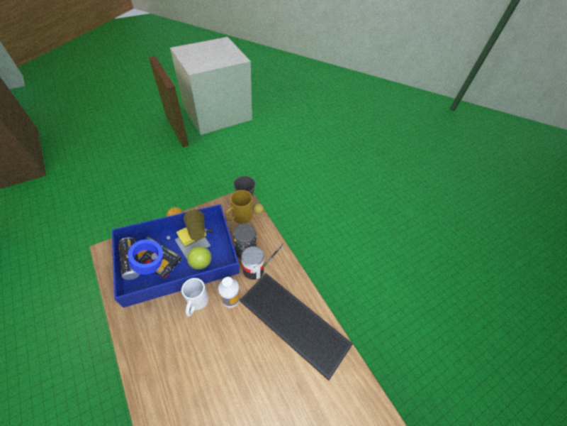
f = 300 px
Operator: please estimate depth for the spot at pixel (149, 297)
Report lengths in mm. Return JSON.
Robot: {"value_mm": 970}
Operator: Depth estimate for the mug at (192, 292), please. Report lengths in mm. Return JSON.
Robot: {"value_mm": 1001}
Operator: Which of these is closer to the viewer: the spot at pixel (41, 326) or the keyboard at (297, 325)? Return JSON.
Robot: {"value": "keyboard at (297, 325)"}
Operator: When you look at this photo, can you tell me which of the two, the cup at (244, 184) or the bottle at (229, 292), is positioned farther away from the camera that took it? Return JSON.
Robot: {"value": "cup"}
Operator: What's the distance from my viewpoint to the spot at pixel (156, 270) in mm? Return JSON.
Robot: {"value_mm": 1017}
